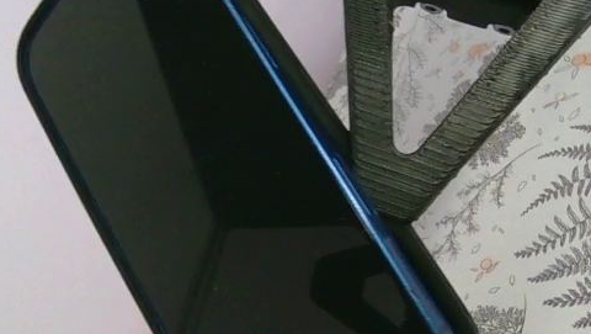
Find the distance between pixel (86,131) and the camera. 15.2 centimetres.
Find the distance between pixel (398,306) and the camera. 11.2 centimetres.
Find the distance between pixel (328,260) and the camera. 11.9 centimetres.
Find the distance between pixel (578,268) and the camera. 29.5 centimetres.
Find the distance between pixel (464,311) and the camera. 11.4 centimetres.
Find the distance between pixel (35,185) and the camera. 41.1 centimetres.
